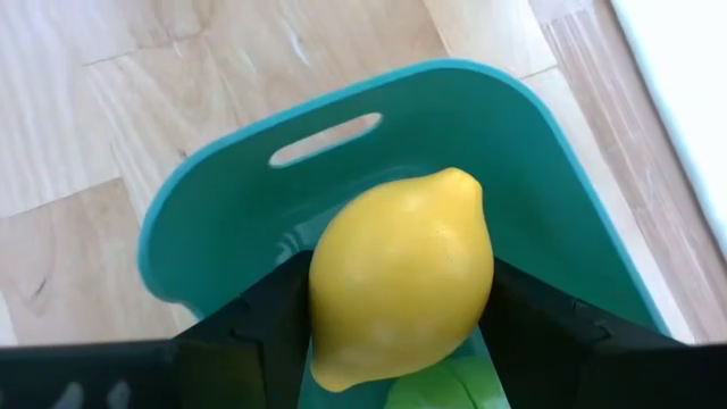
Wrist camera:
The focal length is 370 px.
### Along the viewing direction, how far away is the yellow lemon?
Depth: 78 mm.

